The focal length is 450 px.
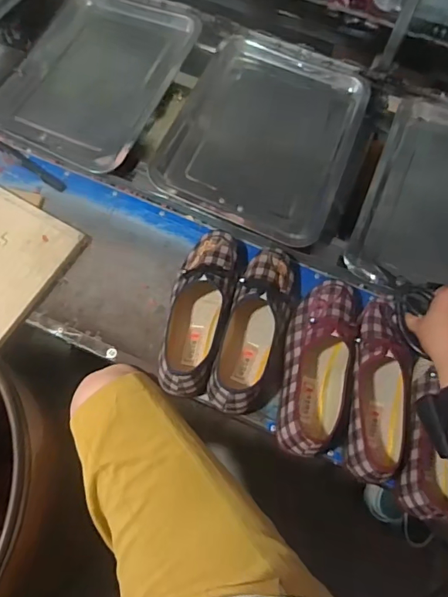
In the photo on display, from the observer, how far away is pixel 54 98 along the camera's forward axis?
2.549 ft

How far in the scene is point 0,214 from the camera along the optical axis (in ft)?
2.179

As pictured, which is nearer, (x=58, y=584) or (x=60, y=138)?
(x=60, y=138)

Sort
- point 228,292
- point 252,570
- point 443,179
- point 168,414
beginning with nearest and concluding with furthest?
point 252,570, point 168,414, point 228,292, point 443,179

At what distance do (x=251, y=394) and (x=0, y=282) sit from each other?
1.259 feet

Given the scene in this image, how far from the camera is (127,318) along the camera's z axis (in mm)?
642

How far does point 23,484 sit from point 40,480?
0.183ft

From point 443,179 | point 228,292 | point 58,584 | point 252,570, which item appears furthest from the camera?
point 58,584

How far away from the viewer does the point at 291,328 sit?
61.2 cm

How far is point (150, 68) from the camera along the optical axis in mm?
796

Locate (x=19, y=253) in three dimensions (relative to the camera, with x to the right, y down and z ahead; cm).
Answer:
(-29.5, -6.5, 64.8)

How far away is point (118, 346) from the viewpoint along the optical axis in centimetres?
62.2

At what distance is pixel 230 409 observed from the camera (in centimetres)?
54.7

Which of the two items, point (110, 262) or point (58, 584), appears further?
point (58, 584)

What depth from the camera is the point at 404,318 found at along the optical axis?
59.4 centimetres

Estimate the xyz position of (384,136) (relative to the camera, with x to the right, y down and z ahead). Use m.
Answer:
(0.275, -0.277, 0.769)

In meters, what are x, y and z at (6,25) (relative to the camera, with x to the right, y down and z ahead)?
(-0.626, -0.786, 1.296)

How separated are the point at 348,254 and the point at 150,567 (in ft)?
1.548

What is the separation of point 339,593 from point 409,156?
94.7cm

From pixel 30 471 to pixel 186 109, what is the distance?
57.6cm

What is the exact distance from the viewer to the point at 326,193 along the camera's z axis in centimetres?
67.7

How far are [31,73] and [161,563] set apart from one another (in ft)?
2.581

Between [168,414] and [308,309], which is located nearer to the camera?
[168,414]
